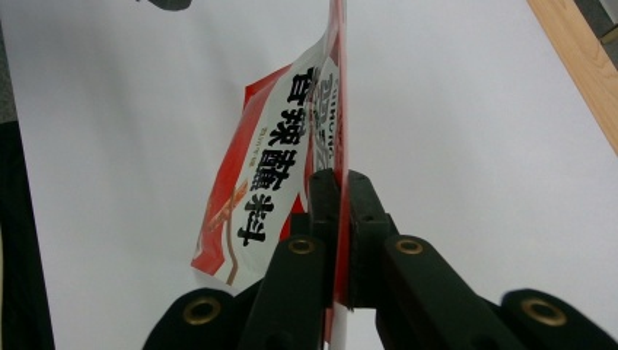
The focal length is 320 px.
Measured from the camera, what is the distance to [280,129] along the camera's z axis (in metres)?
0.178

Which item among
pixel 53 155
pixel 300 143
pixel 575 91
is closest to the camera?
pixel 300 143

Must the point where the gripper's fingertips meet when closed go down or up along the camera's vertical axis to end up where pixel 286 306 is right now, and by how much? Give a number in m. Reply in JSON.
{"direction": "down", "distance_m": 0.016}

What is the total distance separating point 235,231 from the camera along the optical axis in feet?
0.579

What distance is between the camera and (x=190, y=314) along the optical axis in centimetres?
5.7

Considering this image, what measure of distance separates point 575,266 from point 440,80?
0.653 ft

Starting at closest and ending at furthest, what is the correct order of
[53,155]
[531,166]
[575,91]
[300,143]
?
[300,143], [53,155], [531,166], [575,91]

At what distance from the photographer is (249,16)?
11.65 inches

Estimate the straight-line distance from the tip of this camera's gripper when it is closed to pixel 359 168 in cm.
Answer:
16.2

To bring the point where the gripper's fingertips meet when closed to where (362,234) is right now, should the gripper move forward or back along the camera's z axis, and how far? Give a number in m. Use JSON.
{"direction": "back", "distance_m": 0.036}

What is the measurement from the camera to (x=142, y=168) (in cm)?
25.0

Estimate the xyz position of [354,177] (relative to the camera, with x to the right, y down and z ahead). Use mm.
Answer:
(16, 1, 109)

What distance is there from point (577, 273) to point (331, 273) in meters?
0.299

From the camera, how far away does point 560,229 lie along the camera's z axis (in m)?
0.276

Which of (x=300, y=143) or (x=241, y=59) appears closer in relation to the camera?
(x=300, y=143)

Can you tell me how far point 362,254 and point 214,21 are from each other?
11.30 inches

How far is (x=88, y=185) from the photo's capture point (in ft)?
0.795

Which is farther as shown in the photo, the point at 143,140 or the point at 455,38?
the point at 455,38

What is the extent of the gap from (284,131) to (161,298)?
15.6 centimetres

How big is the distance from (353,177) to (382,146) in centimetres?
17.8

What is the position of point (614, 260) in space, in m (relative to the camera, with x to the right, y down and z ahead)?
(0.266, 0.075, 0.274)

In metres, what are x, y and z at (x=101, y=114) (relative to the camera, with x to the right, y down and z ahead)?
(-0.170, -0.049, 0.258)

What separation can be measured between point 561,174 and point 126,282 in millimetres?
380

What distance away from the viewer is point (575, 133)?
304 millimetres

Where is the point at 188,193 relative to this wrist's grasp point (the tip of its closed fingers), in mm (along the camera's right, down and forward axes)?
(-103, 8, 137)

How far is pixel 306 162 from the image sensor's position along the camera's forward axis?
5.92 inches

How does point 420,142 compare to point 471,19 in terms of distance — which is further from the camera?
point 471,19
